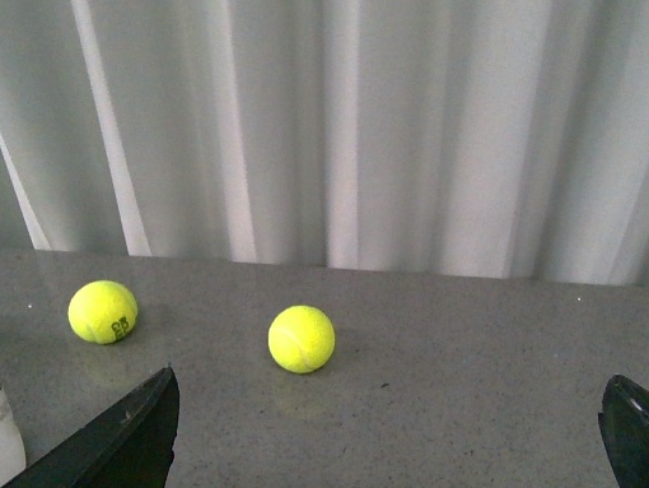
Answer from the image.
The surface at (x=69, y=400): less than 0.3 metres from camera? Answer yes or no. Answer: No.
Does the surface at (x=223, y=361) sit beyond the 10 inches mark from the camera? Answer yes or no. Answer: Yes.
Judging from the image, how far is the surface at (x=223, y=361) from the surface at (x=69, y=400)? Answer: About 151 millimetres apart.
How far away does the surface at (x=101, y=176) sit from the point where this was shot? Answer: 718 millimetres.
